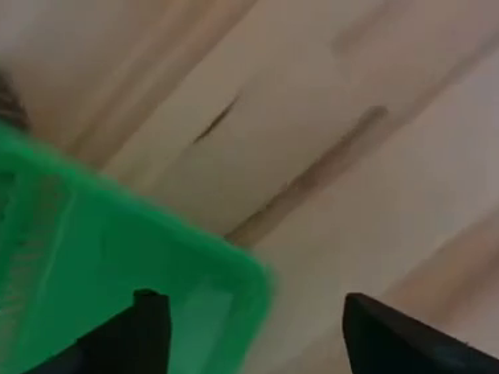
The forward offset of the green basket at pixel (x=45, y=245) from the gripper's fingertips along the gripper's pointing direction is 0.093 m.
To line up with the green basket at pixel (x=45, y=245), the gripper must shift left.
